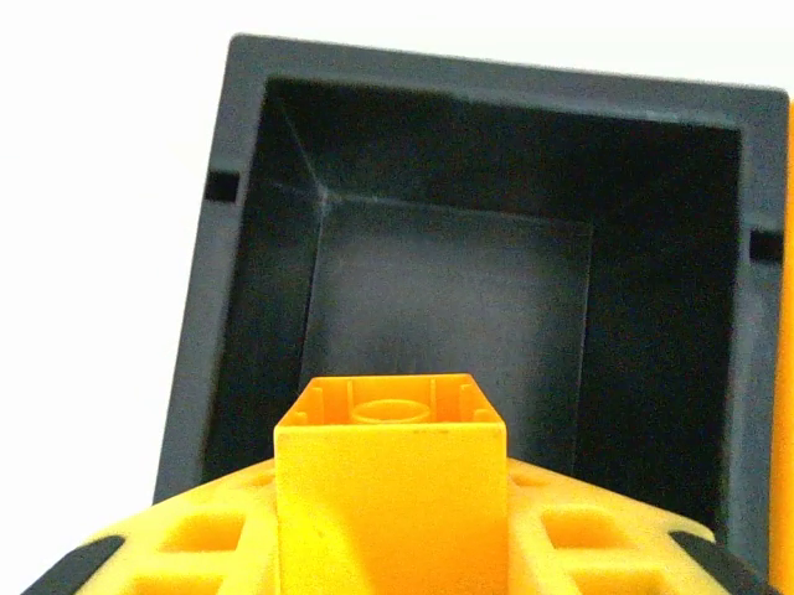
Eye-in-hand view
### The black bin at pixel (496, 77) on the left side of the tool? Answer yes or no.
No.

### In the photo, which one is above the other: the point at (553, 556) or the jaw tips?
The jaw tips.

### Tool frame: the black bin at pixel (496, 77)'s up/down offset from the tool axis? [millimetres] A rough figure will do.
up: 70

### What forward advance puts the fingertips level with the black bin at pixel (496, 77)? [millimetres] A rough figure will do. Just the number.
45

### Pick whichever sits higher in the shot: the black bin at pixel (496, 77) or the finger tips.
The black bin at pixel (496, 77).

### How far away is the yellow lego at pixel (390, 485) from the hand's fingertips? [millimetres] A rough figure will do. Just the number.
32

